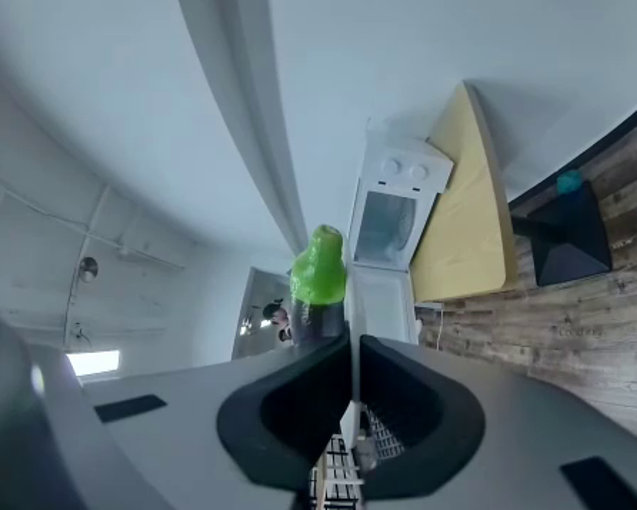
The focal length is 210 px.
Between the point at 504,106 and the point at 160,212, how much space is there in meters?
2.616

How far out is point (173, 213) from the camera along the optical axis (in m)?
1.870

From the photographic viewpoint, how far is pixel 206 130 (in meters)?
0.731

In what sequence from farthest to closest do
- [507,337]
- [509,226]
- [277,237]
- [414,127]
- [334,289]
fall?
[277,237] → [507,337] → [414,127] → [509,226] → [334,289]

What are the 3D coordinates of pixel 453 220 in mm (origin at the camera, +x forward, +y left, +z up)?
(500, -358, 86)

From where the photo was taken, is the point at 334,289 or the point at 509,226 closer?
the point at 334,289

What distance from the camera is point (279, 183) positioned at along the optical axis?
1338 millimetres

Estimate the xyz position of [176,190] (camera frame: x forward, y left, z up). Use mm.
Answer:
(1340, 983, 408)

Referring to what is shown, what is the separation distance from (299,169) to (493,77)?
0.986 meters

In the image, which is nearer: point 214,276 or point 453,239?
point 453,239

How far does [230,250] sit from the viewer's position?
2.895 metres

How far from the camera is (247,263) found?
287.5 cm

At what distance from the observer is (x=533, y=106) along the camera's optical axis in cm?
39.7

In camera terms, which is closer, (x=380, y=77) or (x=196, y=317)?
(x=380, y=77)

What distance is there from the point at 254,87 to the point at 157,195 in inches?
51.77

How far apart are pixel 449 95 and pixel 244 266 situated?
281.8cm

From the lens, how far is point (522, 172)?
70.3 cm

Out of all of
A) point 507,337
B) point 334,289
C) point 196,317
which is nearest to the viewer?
point 334,289

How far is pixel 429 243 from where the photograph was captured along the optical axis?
64.0 cm

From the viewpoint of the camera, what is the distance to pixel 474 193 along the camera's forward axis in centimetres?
40.5

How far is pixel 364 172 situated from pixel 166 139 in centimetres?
91.8

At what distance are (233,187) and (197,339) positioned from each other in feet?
7.514

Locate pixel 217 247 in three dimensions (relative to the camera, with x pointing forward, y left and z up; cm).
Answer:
(289.4, 137.5, 7.6)
